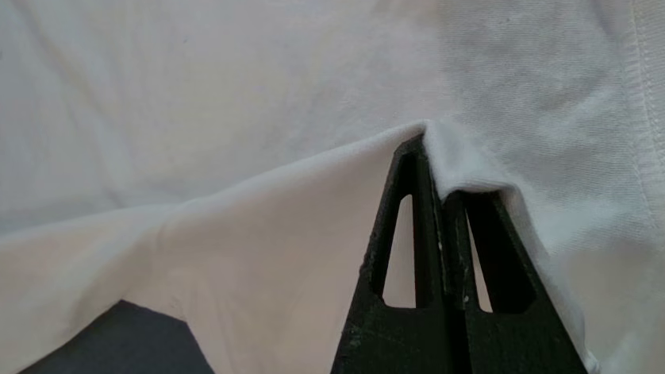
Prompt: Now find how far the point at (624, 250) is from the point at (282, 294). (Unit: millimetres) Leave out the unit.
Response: 136

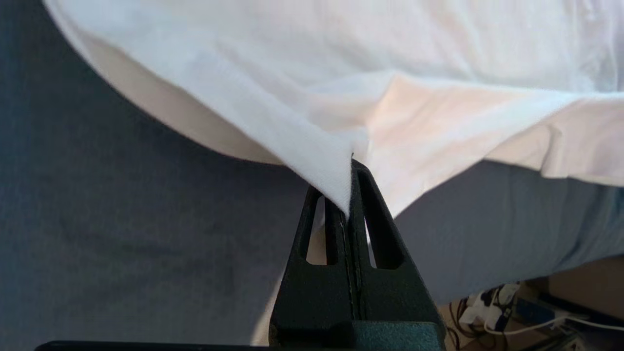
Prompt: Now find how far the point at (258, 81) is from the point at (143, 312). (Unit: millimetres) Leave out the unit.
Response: 150

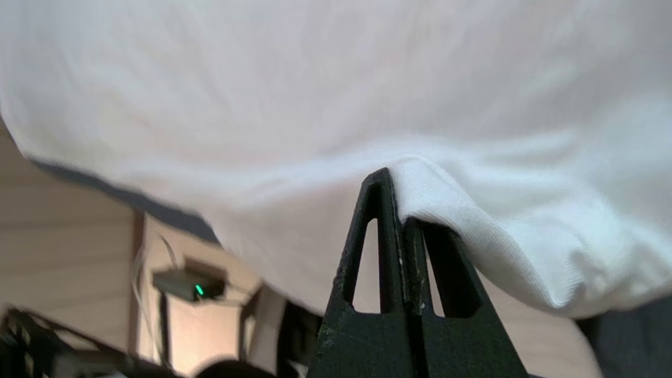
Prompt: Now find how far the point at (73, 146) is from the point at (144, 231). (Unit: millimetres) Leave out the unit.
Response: 1260

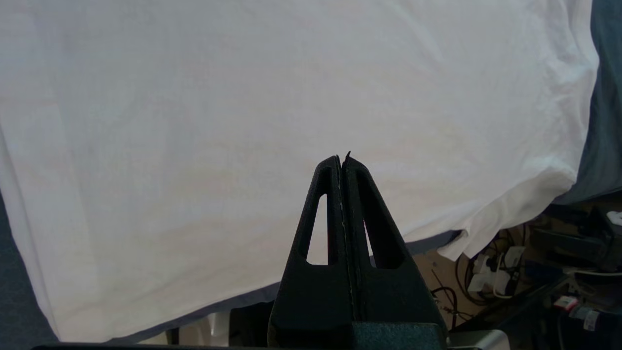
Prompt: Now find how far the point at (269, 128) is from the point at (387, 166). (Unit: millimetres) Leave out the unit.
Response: 122

